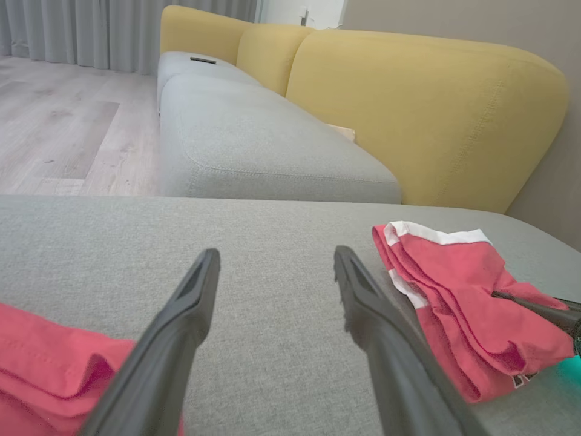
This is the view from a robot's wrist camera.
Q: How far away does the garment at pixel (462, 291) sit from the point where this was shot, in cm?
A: 22.3cm.
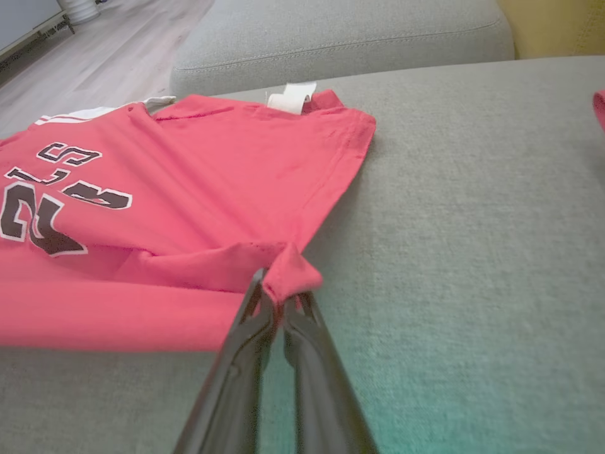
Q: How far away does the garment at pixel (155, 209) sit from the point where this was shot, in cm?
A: 17.6cm.
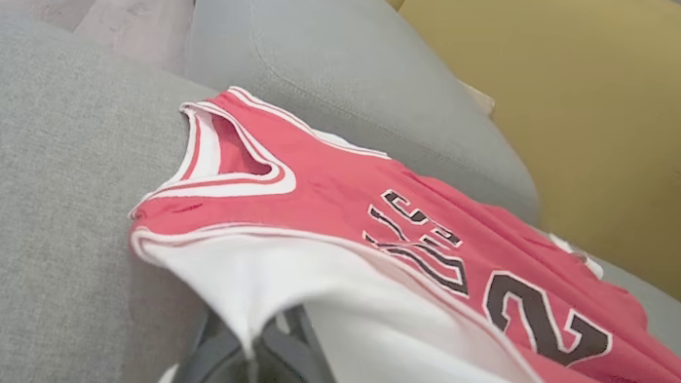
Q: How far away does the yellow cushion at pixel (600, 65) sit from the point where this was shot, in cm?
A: 92.7cm.
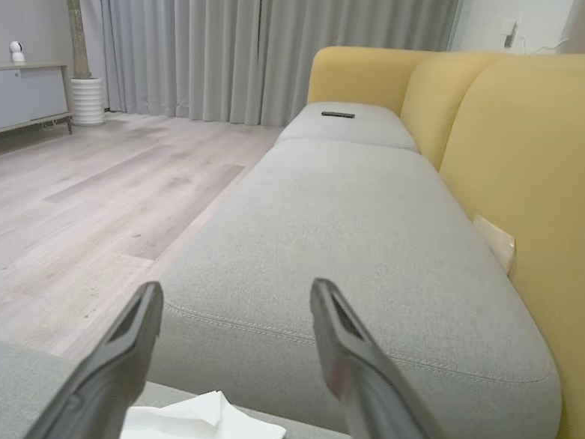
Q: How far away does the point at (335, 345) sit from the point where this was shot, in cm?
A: 8.2cm.
